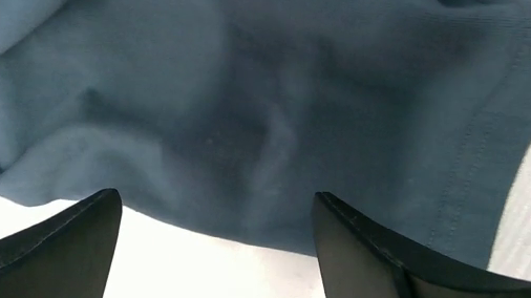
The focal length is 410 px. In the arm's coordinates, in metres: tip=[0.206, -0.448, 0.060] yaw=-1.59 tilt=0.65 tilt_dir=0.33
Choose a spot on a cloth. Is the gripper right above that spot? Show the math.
Cloth: pixel (216, 56)
Spot straight below the gripper: (235, 173)
Error right in the picture ≈ -0.008 m
Error up in the picture ≈ 0.049 m
Picture right, in the arm's axes = (cos(yaw), sin(yaw)) = (cos(-1.59), sin(-1.59)) = (-0.019, -1.000)
Picture up, in the arm's axes = (-sin(yaw), cos(yaw)) = (1.000, -0.019)
Move = error right × picture right + error up × picture up = -0.008 × (-0.019, -1.000) + 0.049 × (1.000, -0.019) = (0.049, 0.007) m
New position = tip + move = (0.206, -0.448) + (0.049, 0.007) = (0.255, -0.441) m
Distance to move = √(0.049² + 0.007²) = 0.049 m
Lined up (within 0.02 m)? 0.049 ≥ 0.02, so no
